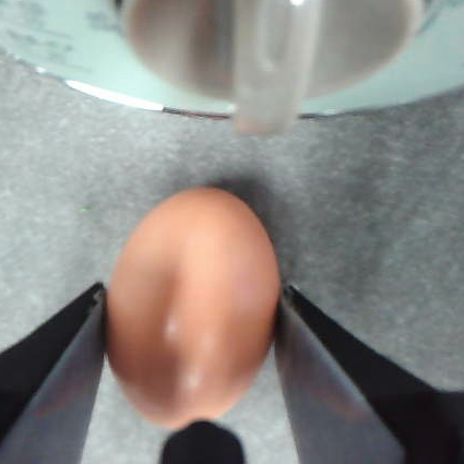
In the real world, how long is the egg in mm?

My estimate is 55 millimetres.

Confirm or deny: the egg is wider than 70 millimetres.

no

